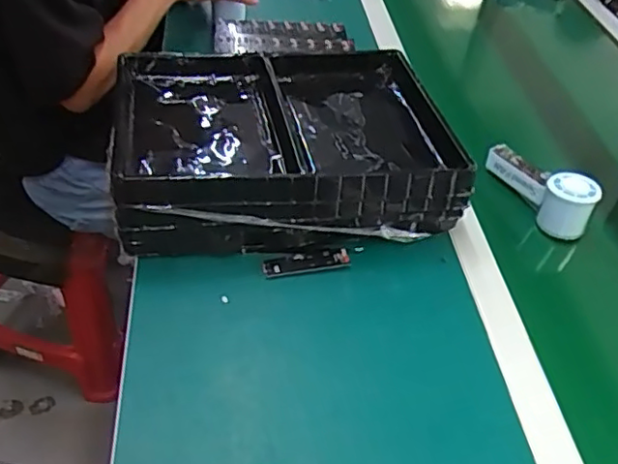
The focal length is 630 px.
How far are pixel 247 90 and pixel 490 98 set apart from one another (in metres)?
0.994

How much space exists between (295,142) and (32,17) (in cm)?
41.8

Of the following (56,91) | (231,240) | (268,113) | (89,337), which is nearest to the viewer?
(231,240)

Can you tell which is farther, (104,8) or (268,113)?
(104,8)

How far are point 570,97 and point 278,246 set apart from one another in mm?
1090

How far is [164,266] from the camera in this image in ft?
2.155

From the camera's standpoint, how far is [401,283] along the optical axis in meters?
0.674

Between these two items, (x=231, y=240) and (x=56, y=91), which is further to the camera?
(x=56, y=91)

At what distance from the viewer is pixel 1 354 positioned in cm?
136.1

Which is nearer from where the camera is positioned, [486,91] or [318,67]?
[318,67]

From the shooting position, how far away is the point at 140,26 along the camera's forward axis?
1.059 meters

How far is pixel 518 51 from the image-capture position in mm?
1455

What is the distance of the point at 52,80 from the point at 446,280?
24.53 inches

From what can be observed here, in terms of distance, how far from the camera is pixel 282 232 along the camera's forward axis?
66.5 centimetres

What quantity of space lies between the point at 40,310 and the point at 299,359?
1.151 m

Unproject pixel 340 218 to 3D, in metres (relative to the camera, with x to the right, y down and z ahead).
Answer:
(0.033, -0.014, 0.664)

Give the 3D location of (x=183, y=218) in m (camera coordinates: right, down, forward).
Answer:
(-0.127, -0.014, 0.631)

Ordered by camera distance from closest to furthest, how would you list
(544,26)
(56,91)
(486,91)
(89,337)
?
1. (56,91)
2. (89,337)
3. (544,26)
4. (486,91)

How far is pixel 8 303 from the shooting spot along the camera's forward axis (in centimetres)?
153.8

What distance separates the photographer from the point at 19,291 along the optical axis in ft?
5.076

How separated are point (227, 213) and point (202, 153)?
0.100 meters

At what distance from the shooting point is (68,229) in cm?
110.5

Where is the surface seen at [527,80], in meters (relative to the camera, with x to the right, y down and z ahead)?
(0.519, -0.358, 1.523)
